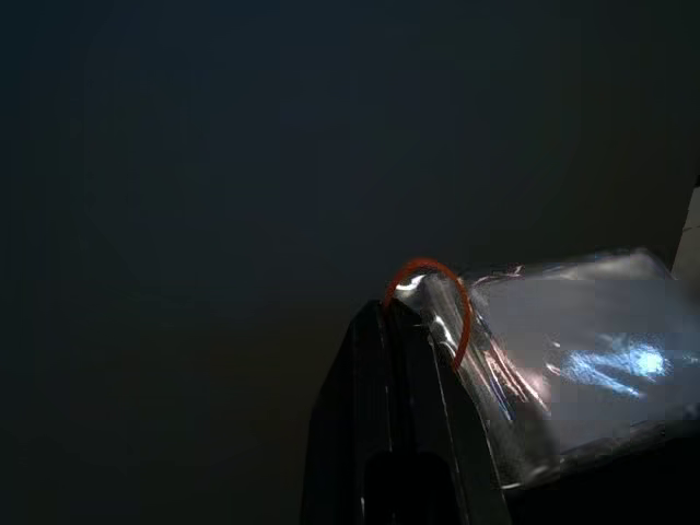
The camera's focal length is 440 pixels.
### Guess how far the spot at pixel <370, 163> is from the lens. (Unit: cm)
31.3

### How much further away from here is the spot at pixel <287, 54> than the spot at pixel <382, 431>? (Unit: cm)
18.9

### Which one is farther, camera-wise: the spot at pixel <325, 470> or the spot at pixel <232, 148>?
spot at pixel <232, 148>

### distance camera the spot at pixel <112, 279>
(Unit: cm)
29.8

